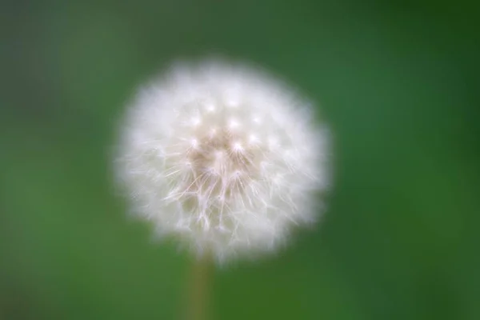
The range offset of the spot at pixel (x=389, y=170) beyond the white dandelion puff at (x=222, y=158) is 54 mm.
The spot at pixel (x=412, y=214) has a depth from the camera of 220 mm.
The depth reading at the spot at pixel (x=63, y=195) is 215 mm.
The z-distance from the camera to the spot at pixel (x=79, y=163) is 223 mm.
